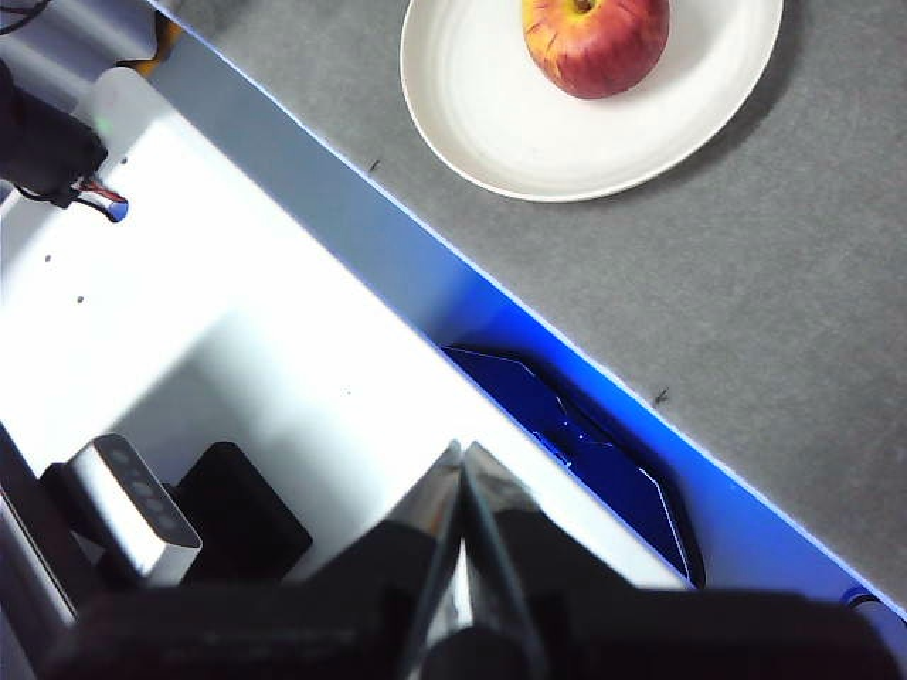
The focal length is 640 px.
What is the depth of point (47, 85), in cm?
129.9
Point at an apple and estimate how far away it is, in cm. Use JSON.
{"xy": [597, 48], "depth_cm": 30.9}
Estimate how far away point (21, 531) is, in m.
0.265
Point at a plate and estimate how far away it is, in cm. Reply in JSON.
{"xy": [525, 140], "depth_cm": 36.0}
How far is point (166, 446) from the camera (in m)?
0.412
